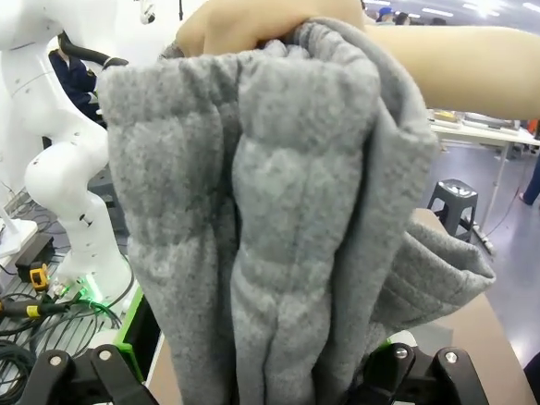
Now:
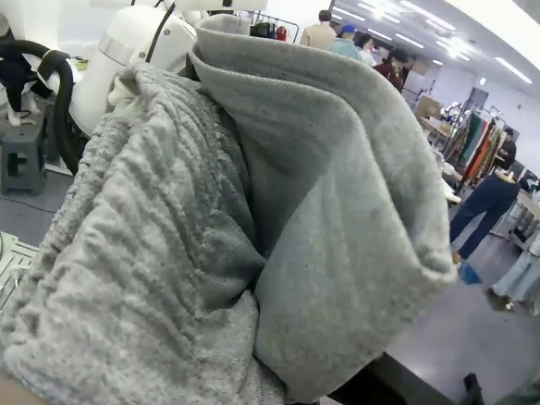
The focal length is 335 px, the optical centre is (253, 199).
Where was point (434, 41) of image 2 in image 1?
[461, 5]
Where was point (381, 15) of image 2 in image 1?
out of view
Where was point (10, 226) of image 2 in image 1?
hidden
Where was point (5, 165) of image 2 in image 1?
hidden
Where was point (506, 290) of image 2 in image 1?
out of view
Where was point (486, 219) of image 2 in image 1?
out of view
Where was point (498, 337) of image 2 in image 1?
out of view
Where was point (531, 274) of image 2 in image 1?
out of view
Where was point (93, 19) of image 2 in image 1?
[146, 54]
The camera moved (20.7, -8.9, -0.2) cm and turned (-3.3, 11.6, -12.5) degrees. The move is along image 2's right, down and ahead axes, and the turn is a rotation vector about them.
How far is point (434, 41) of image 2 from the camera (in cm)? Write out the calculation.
Same point in image 1: (461, 5)
Lens distortion: too large to triangulate
Estimated depth ≈ 471.9 cm
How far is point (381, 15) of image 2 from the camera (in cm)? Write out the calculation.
Same point in image 1: out of view, so can't triangulate
Estimated depth ≈ 467.0 cm
